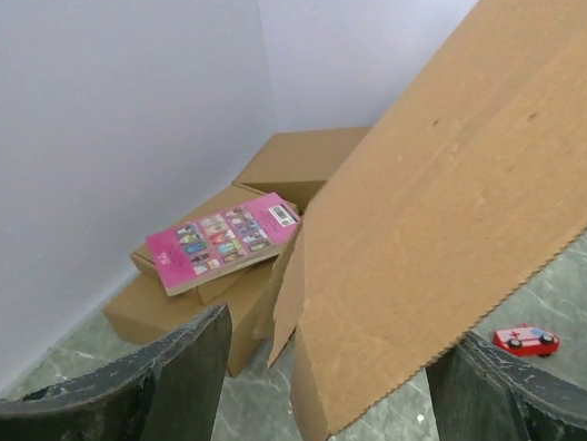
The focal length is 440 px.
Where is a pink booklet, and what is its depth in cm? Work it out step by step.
Location: (196, 252)
Edge pixels: (157, 267), (295, 212)
Span in pixels = √((295 − 157)² + (267 − 212)²) = 149 px
Real span ≈ 19.7 cm
Distance = focal length × real span ÷ span in pixels = 440 × 19.7 ÷ 149 = 58.2 cm
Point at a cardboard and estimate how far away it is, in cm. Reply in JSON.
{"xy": [295, 163], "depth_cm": 71.2}
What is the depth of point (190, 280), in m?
0.52
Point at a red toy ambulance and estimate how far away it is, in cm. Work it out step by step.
Location: (525, 341)
Edge pixels: (493, 338), (559, 341)
Span in pixels = √((559 − 493)² + (341 − 338)²) = 66 px
Real span ≈ 7.5 cm
Distance = focal length × real span ÷ span in pixels = 440 × 7.5 ÷ 66 = 50.0 cm
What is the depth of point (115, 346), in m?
0.58
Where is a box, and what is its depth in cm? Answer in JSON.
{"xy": [142, 313], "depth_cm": 54.5}
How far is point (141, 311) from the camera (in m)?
0.55
